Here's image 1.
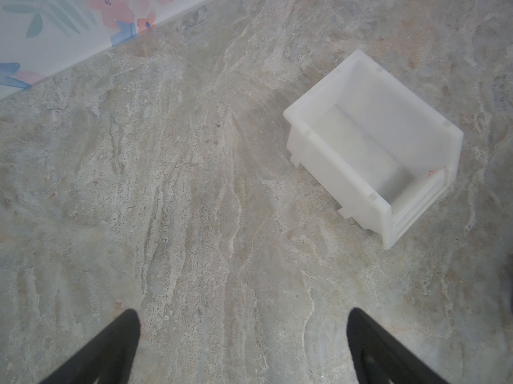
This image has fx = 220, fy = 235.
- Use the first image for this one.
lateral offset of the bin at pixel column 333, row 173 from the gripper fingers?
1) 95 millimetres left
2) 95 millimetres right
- 2
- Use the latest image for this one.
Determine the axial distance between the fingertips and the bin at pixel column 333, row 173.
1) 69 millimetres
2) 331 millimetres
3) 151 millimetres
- 3
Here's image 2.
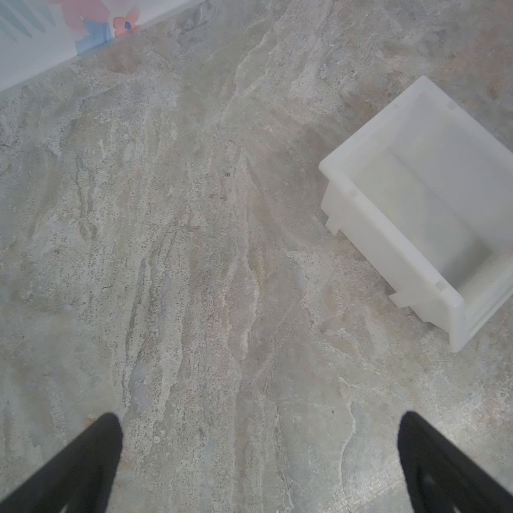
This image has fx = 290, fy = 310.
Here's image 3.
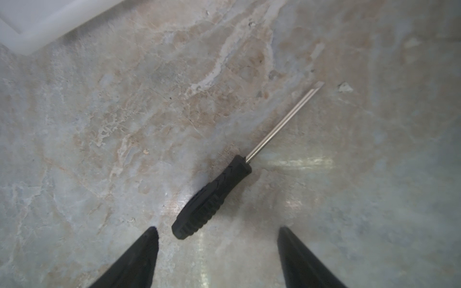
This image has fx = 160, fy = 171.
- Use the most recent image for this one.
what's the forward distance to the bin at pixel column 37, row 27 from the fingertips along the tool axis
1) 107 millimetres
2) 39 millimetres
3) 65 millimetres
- 3
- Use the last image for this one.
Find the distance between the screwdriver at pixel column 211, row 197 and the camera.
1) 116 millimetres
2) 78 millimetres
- 1
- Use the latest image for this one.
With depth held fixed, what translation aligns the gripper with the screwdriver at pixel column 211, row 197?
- 10 millimetres left; 4 millimetres up.
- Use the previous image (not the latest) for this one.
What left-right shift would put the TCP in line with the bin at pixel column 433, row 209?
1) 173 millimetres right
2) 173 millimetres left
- 1
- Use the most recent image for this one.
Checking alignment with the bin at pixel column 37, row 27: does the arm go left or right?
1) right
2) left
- 2
